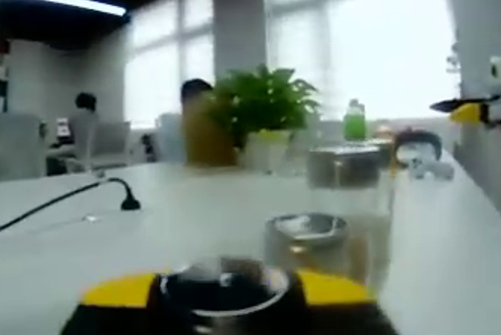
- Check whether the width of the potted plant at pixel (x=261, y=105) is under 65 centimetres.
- yep
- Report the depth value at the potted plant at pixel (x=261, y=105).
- 104.8 centimetres
